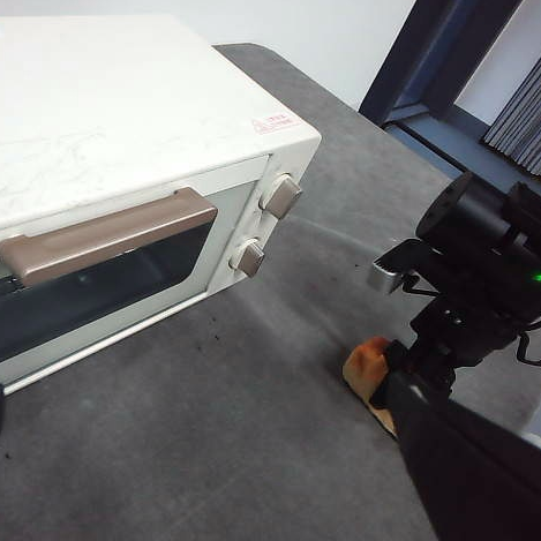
> Does the handle lie closer than 16 inches to the tips of the claw?
yes
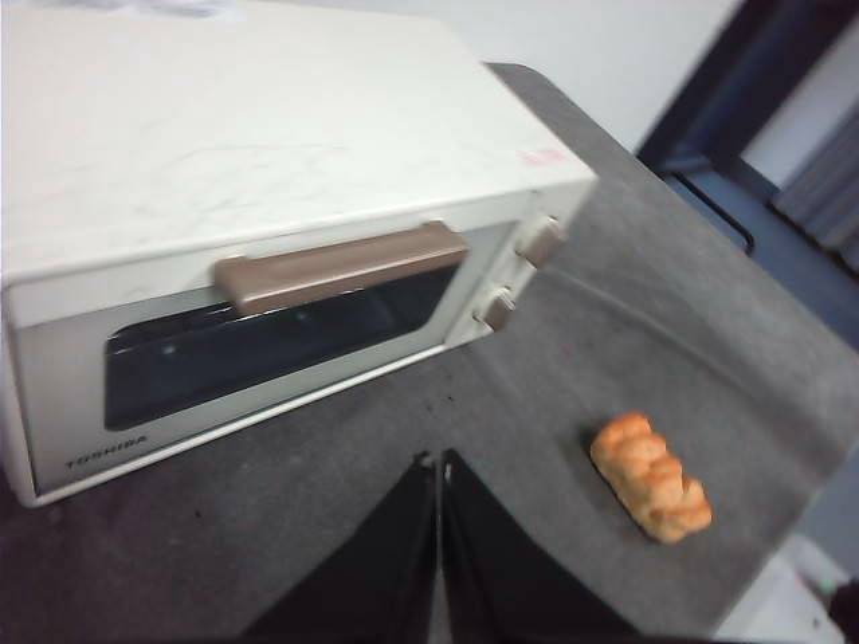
> Does the handle lie closer than 8.9 inches to the tips of the claw?
yes
